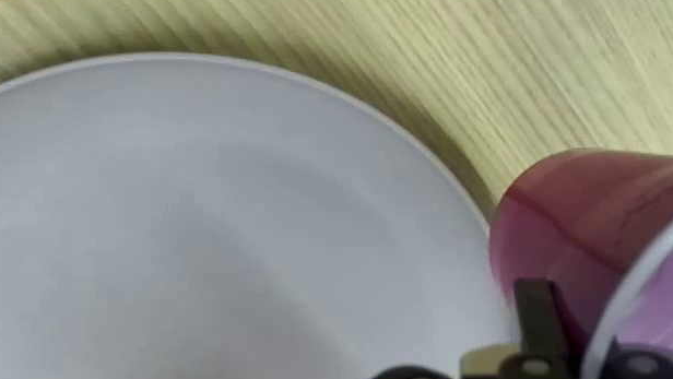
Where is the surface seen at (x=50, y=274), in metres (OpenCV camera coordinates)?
(-0.104, 0.032, 0.302)

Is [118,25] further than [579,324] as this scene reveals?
Yes

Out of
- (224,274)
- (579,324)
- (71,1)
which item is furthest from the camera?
(224,274)

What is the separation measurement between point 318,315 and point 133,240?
0.076 meters

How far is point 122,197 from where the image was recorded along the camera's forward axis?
0.295 meters

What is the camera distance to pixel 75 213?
11.63 inches

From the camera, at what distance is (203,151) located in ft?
0.961

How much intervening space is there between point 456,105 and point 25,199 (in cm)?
15.8

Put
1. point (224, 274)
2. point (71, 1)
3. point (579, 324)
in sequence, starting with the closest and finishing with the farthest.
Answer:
point (579, 324)
point (71, 1)
point (224, 274)

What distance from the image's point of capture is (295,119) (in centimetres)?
29.1

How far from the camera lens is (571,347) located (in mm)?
139

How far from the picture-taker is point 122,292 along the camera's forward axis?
0.308 meters

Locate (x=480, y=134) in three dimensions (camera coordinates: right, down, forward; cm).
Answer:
(5.5, -2.1, 30.5)

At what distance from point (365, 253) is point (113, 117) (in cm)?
10.4

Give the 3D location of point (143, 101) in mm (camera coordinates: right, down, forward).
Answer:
(-66, -30, 285)

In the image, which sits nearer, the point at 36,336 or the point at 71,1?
the point at 71,1

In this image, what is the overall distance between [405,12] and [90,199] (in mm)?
131

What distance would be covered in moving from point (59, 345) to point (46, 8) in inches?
4.90

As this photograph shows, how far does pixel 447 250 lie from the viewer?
31.1 cm

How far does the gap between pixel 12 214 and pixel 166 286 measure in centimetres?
5.9

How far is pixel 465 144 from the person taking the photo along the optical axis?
1.004ft

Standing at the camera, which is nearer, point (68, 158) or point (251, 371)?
point (68, 158)

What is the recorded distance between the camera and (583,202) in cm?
17.2
